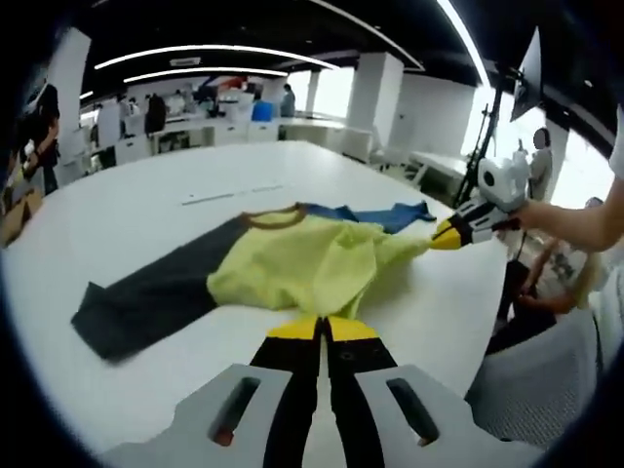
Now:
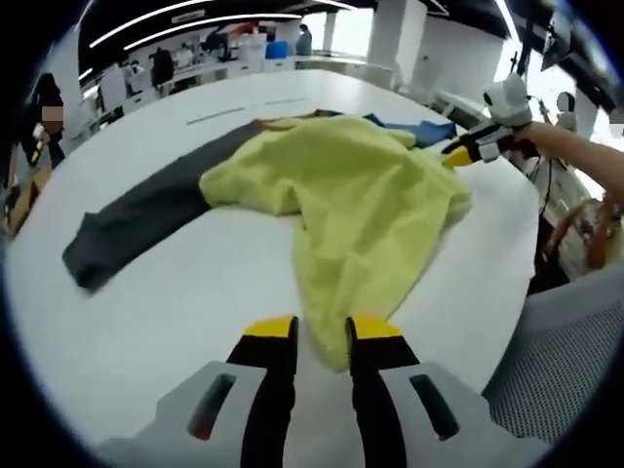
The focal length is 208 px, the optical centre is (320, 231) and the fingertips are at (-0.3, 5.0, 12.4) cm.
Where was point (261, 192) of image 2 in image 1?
[258, 291]
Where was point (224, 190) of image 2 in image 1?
[228, 290]
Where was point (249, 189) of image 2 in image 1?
[248, 289]
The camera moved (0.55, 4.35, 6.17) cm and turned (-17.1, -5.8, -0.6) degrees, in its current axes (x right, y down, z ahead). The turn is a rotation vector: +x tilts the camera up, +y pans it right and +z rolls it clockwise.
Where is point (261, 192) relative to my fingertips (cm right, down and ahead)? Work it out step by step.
Same point in image 1: (258, 291)
Lens distortion: too large to triangulate
Depth ≈ 18.1 cm
Right of the camera ≈ -5.3 cm
Down from the camera ≈ -3.5 cm
Offset = (right, down, depth) - fingertips = (-5.3, -3.5, 18.1) - (-0.3, 5.0, 12.4) = (-5.0, -8.5, 5.7) cm
Would the fingertips close on that exact spot? no
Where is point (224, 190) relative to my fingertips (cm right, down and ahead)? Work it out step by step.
Same point in image 1: (228, 290)
Lens distortion: too large to triangulate
Depth ≈ 18.2 cm
Right of the camera ≈ -9.2 cm
Down from the camera ≈ -3.9 cm
Offset = (right, down, depth) - fingertips = (-9.2, -3.9, 18.2) - (-0.3, 5.0, 12.4) = (-8.9, -8.9, 5.8) cm
Would the fingertips close on that exact spot? no
